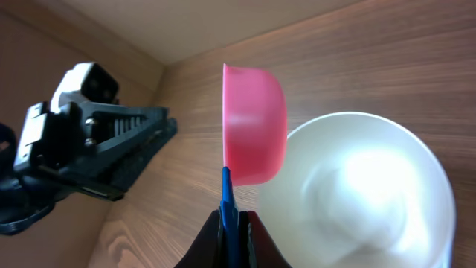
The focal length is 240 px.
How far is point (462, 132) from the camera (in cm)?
25.1
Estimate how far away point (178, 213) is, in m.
0.54
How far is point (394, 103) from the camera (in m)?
0.31
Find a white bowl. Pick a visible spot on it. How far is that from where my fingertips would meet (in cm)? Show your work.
Where the fingertips would meet: at (235, 222), depth ~ 9.5 cm
White bowl: at (358, 211), depth ~ 25.6 cm
Forward = object depth - fingertip depth = 25.6 - 9.5 = 16.1 cm
Right of the fingertips ~ 13.1 cm
Down from the fingertips ~ 4.9 cm
Straight-line distance = sqrt(forward**2 + right**2 + down**2) = sqrt(16.1**2 + 13.1**2 + 4.9**2) = 21.3 cm
